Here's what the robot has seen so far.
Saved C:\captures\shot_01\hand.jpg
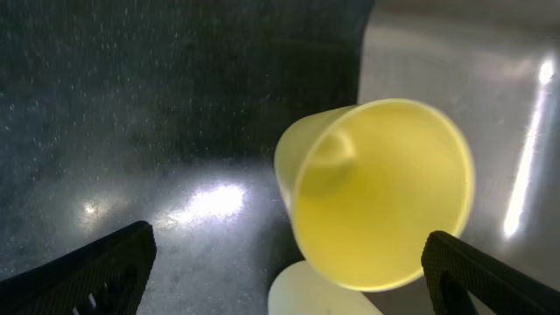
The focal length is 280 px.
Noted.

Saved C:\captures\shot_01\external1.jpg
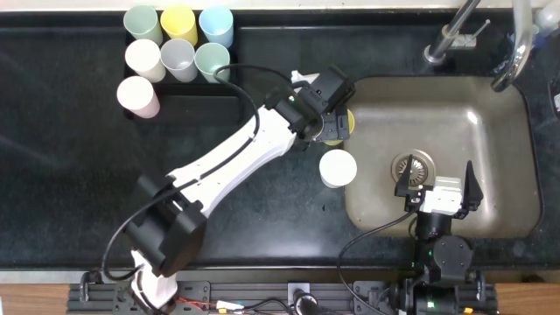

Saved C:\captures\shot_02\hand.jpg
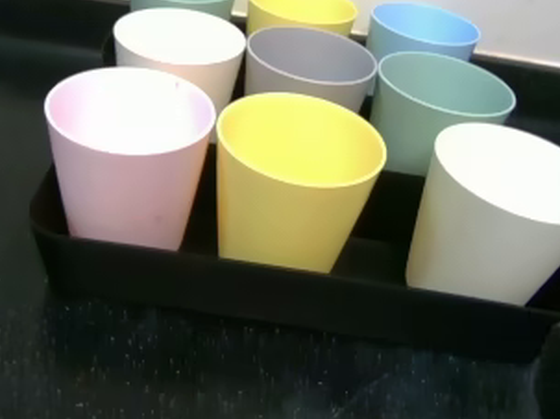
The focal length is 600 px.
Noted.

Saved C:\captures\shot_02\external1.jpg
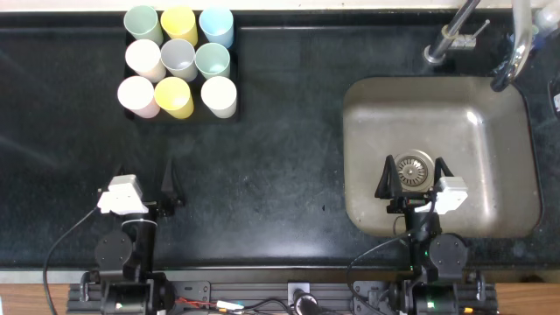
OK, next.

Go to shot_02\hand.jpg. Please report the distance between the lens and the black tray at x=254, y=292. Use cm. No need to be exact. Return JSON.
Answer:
{"result_cm": 28}
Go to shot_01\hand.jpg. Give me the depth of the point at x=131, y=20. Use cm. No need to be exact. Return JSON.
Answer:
{"result_cm": 15}
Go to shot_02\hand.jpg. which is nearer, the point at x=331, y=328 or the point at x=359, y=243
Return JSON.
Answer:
{"result": "point at x=331, y=328"}
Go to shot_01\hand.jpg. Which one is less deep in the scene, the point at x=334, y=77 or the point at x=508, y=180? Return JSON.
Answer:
{"result": "point at x=334, y=77"}
